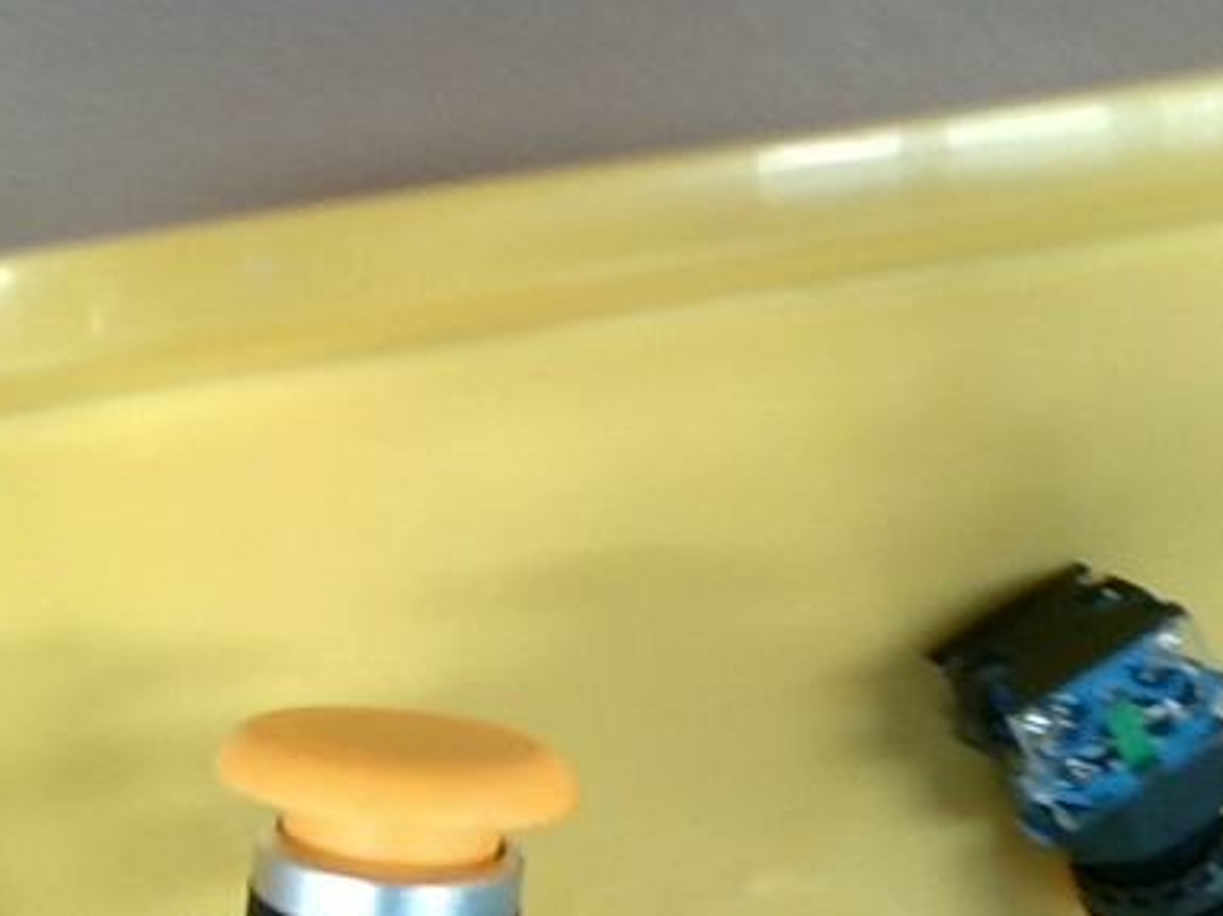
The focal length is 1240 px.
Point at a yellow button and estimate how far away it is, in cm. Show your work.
Location: (398, 779)
Opposite edges: (220, 780), (575, 801)
Span in the image = √((575 − 220)² + (801 − 780)²) = 356 px
True span ≈ 3.9 cm
Depth = focal length × true span ÷ span in the image = 1240 × 3.9 ÷ 356 = 13.6 cm
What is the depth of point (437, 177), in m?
0.188
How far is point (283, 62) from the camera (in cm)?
18.0
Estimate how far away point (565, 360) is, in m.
0.198
